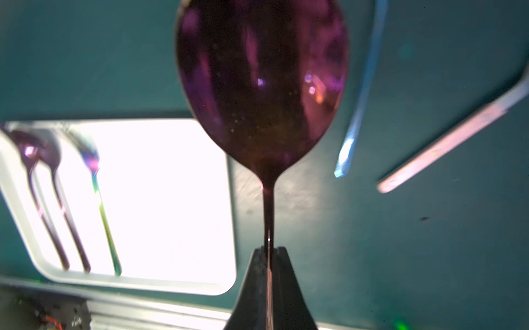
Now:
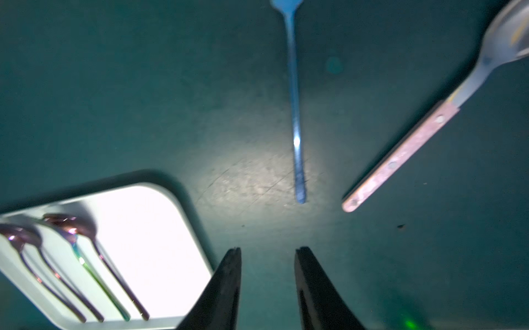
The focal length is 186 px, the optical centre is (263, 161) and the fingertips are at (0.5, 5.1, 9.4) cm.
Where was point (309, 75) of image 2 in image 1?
[380, 60]
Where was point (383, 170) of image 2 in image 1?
[426, 156]
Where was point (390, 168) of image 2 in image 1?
[431, 156]
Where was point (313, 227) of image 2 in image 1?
[343, 205]
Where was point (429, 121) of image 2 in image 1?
[476, 118]
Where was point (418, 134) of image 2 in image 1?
[465, 128]
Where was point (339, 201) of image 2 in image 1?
[375, 181]
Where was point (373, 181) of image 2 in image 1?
[413, 165]
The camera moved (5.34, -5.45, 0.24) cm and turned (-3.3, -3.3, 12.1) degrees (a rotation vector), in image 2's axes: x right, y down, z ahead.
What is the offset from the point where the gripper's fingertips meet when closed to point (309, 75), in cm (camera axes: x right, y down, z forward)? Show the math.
Match in image 1: (380, 60)
Lens distortion: small
Without the rotation = (380, 60) rotated by (3.3, 3.3, -12.1) degrees = (373, 16)
Disparity in x = 373 - 309 = 64 px
Pixels from centre = 373 - 263 = 110 px
Depth = (focal length * move right - pixels from centre * move ahead) / disparity = (186 * 5.34 - 110 * 0.24) / 64 = (993.24 - 26.4) / 64 = 966.84 / 64 = 15.1 cm
Right of the camera ~ 3.8 cm
Down from the camera ~ -6.6 cm
From the fingertips = (right, down, depth) - fingertips = (3.8, -6.6, 15.1) - (0.5, 5.1, 9.4) = (3.3, -11.7, 5.7) cm
Between the fingers? no
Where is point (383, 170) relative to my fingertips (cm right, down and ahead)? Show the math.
Match in image 1: (426, 156)
Lens distortion: small
Without the rotation = (426, 156) rotated by (3.3, 3.3, -12.1) degrees = (441, 107)
Disparity in y = 107 - 170 = -63 px
Pixels from centre = 107 - 161 = -54 px
Depth = (focal length * move down - pixels from centre * move ahead) / disparity = (186 * (-5.45) - (-54) * 0.24) / (-63) = (-1013.7 - (-12.96)) / (-63) = -1000.74 / (-63) = 15.9 cm
Right of the camera = (x - centre x) * depth / focal length = (383 - 263) * 15.9 / 186 = 10.3 cm
Down from the camera = (y - centre y) * depth / focal length = (170 - 161) * 15.9 / 186 = 0.8 cm
From the fingertips = (right, down, depth) - fingertips = (10.3, 0.8, 15.9) - (0.5, 5.1, 9.4) = (9.8, -4.3, 6.5) cm
Between the fingers? no
